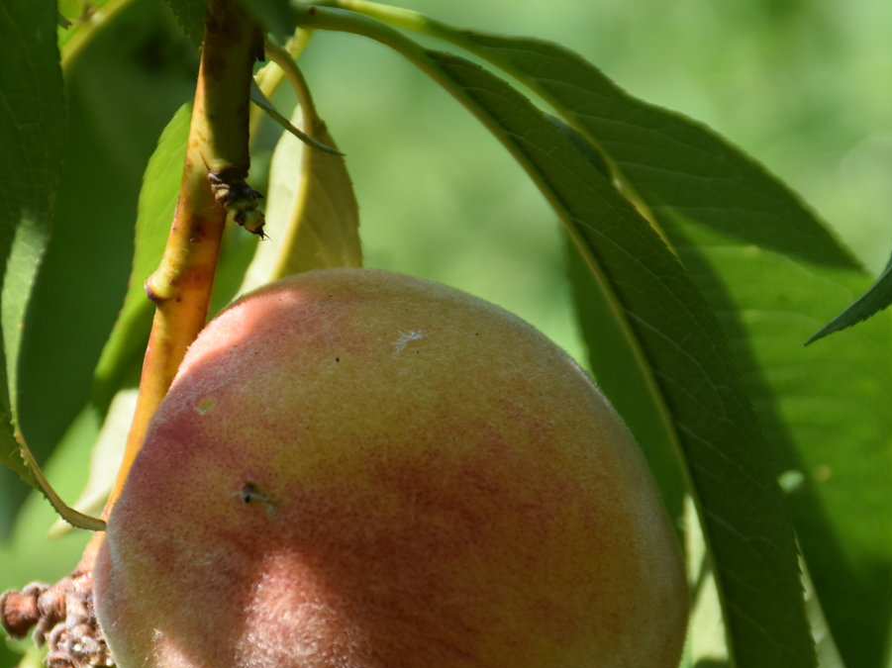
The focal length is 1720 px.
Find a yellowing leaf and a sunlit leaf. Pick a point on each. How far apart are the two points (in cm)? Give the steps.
Yellowing leaf: pixel (306, 212), depth ≈ 21.4 cm
Sunlit leaf: pixel (767, 336), depth ≈ 22.1 cm
Difference across the image ≈ 6.1 cm
Depth difference = 22.1 − 21.4 = 0.7 cm
Distance = √(difference across the image² + depth difference²) = √(6.1² + 0.7²) = 6.1 cm
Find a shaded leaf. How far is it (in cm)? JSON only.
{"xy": [720, 503], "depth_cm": 19.2}
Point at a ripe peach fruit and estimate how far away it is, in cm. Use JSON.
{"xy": [388, 566], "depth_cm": 16.2}
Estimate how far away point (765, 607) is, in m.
0.191
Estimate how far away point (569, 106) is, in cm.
20.6
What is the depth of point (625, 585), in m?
0.169
